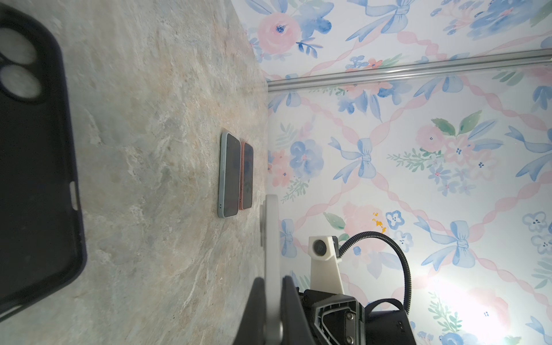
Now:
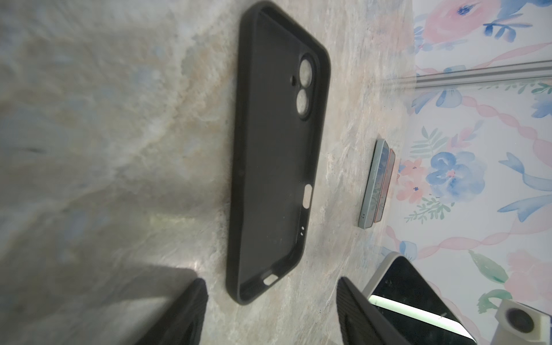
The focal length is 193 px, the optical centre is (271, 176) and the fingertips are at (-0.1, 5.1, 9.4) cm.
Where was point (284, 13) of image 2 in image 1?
out of view
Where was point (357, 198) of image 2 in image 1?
[206, 190]
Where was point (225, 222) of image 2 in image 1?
out of view
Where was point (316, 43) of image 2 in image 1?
[9, 9]
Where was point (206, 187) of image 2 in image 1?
out of view
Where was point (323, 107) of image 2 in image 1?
[61, 89]
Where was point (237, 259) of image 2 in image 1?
out of view
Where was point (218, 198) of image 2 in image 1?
out of view
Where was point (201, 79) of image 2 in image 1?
out of view
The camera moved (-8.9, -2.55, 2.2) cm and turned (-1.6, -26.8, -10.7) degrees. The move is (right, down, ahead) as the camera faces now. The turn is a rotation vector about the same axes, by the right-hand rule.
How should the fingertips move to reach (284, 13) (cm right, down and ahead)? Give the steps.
Same point in image 1: out of view, so can't triangulate
Depth by eye ≈ 9.7 cm
Right of the camera ≈ 0.7 cm
Down from the camera ≈ -7.7 cm
Offset = (right, down, depth) - fingertips = (0.7, -7.7, 9.7) - (-0.1, 5.1, 9.4) = (0.8, -12.8, 0.3) cm
Between the fingers? no
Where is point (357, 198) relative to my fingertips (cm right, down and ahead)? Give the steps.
Same point in image 1: (206, 190)
Lens distortion: small
Without the rotation = (206, 190) rotated by (1.6, 26.8, 10.7) degrees = (297, 181)
Shift in x = 297 - 357 = -60 px
Pixels from centre = 297 - 271 = 26 px
Depth = (focal length × move right - pixels from centre × move ahead) / shift = (193 × (-8.9) - 26 × 2.2) / (-60) = (-1717.7 - 57.2) / (-60) = -1774.9 / (-60) = 29.6 cm
Right of the camera ≈ 13.3 cm
Down from the camera ≈ 3.2 cm
Offset = (right, down, depth) - fingertips = (13.3, 3.2, 29.6) - (-0.1, 5.1, 9.4) = (13.4, -1.9, 20.2) cm
Between the fingers? no
